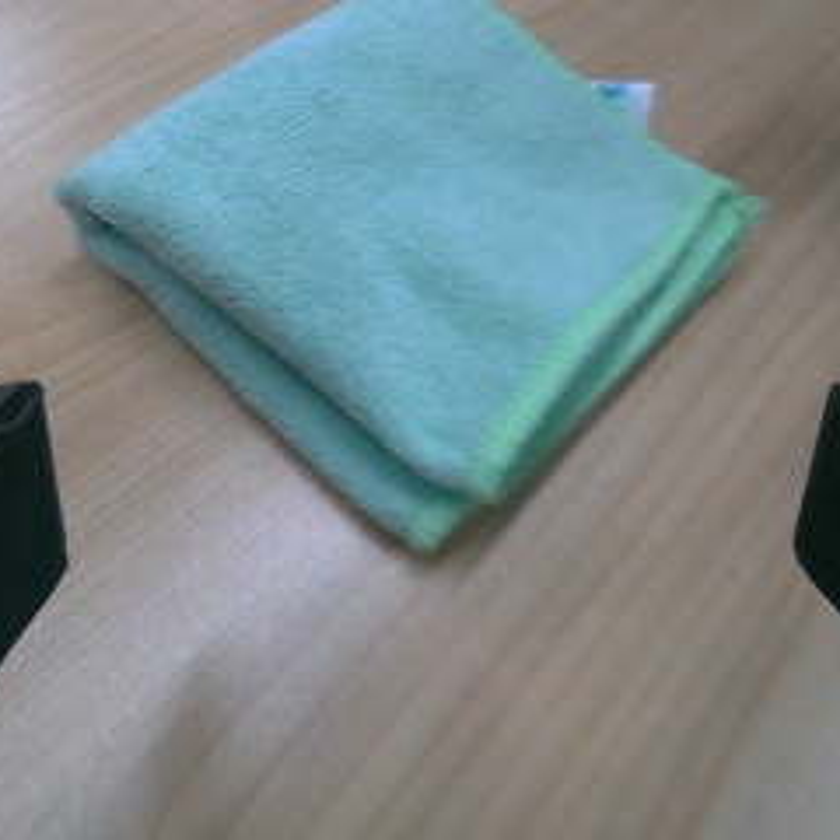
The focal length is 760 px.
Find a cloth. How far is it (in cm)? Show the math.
Pixel: (411, 264)
Opposite edges: (251, 57), (603, 398)
Apparent size = sqrt((603 - 251)^2 + (398 - 57)^2) = 490 px
Real size ≈ 11.4 cm
Depth = focal length * real size / apparent size = 760 * 11.4 / 490 = 17.7 cm
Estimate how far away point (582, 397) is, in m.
0.169
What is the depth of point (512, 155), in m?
0.187
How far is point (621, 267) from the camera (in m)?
0.176
